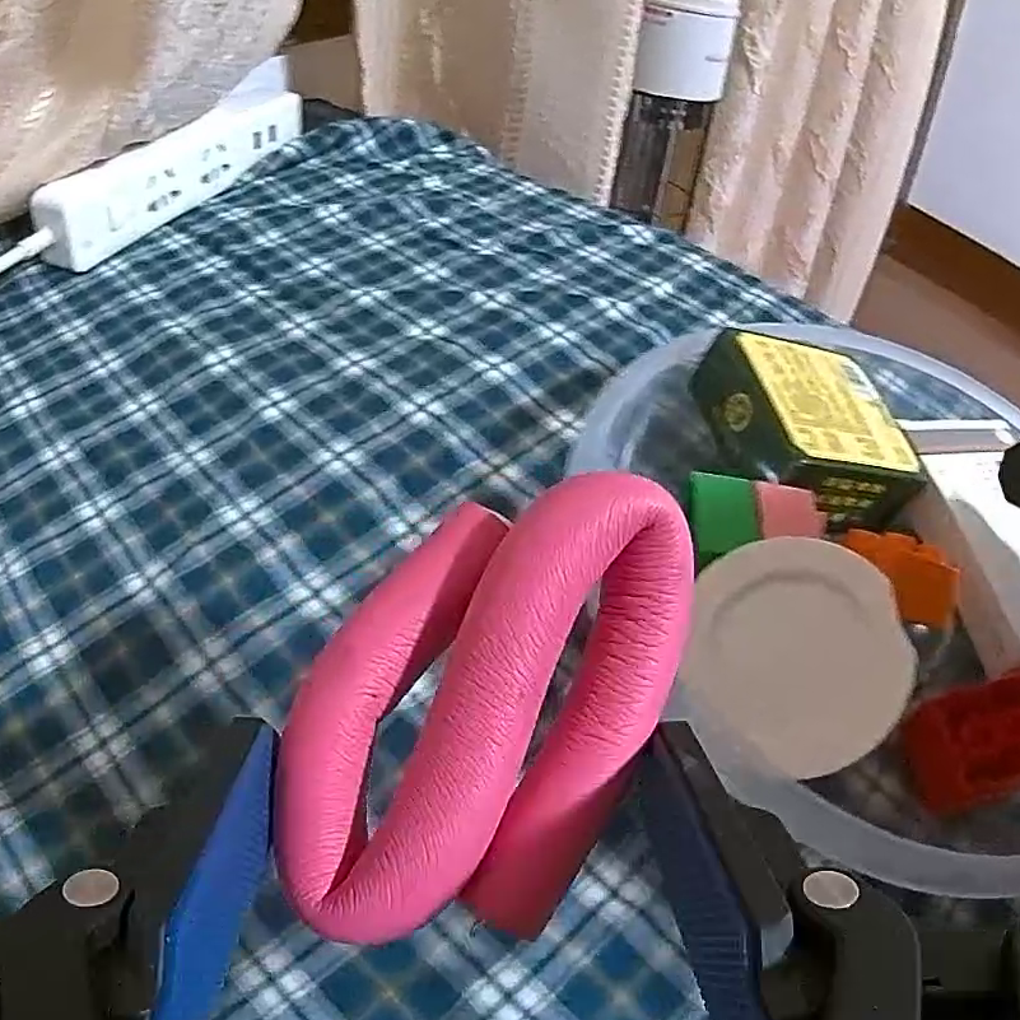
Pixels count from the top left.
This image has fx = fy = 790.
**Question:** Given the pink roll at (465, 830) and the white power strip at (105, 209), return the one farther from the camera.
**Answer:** The white power strip, by depth.

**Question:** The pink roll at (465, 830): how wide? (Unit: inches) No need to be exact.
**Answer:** Roughly 2 in.

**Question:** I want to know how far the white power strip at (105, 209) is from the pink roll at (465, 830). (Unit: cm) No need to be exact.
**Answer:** I'd say 36 cm.

